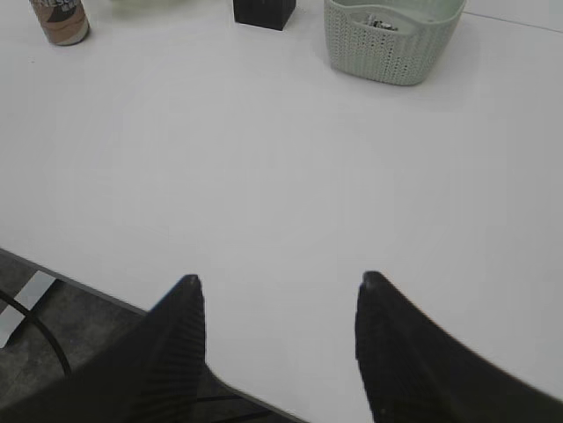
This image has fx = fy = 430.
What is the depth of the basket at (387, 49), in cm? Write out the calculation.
Actual size ≈ 13.8 cm
Edges: (325, 43), (448, 43)
Size in pixels = 448 - 325 = 123 px
Depth = focal length * actual size / size in pixels = 430 * 13.8 / 123 = 48.2 cm
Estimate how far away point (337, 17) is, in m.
0.48
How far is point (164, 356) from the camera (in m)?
0.08
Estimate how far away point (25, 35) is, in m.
0.60
